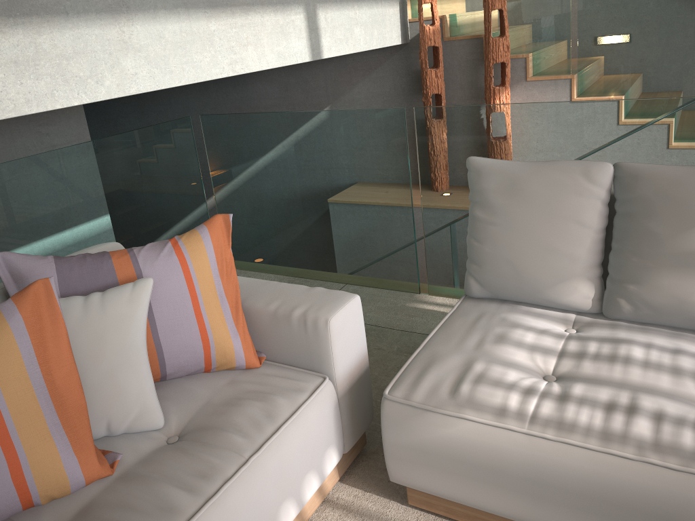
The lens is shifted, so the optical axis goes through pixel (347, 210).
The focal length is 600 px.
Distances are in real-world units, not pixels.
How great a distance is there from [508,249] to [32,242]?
2.11m

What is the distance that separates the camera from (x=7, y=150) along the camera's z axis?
378 cm

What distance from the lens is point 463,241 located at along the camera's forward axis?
292 cm

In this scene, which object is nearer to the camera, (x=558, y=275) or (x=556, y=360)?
(x=556, y=360)

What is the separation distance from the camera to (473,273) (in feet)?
6.94

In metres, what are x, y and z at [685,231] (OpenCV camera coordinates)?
(0.99, 0.06, 1.75)

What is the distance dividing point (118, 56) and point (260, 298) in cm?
127

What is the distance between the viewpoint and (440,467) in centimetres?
161

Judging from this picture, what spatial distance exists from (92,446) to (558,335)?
1351 mm

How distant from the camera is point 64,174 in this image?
286 cm

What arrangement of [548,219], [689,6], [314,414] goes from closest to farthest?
[314,414] → [548,219] → [689,6]

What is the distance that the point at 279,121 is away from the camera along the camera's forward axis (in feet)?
10.7

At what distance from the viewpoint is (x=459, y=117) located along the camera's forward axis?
2.74 metres

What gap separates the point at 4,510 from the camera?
4.26 feet

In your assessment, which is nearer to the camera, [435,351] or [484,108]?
[435,351]

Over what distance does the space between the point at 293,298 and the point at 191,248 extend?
0.35 metres

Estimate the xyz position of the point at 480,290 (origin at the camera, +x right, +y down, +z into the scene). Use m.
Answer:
(0.47, 0.28, 2.12)

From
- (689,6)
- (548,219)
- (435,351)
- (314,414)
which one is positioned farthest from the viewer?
(689,6)

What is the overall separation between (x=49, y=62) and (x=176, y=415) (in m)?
1.40

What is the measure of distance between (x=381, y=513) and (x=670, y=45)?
3703 millimetres

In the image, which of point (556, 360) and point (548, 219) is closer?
point (556, 360)

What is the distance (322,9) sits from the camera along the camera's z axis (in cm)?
377

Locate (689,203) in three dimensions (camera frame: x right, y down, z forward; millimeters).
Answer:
(1000, -21, 1755)
